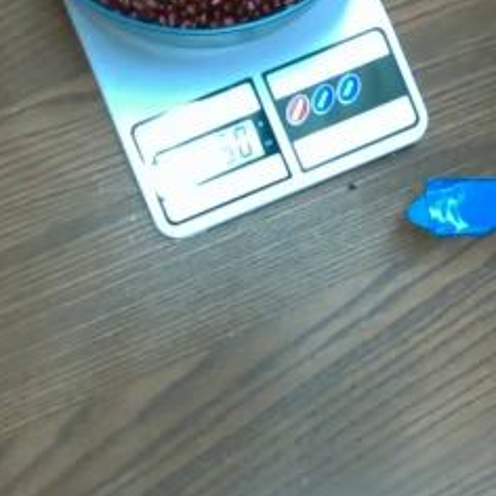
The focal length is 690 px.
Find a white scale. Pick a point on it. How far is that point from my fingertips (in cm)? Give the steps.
Where the fingertips would meet: pixel (222, 455), depth: about 9.5 cm
White scale: pixel (249, 118), depth: about 35.3 cm
Ahead = object depth - fingertip depth = 35.3 - 9.5 = 25.8 cm
Right of the fingertips: about 1.1 cm
Down from the fingertips: about -8.3 cm
Distance = sqrt(ahead^2 + right^2 + down^2) = sqrt(25.8^2 + 1.1^2 + (-8.3)^2) = 27.1 cm
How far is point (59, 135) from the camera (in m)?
0.371
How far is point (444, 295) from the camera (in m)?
0.361
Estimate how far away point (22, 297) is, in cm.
36.0
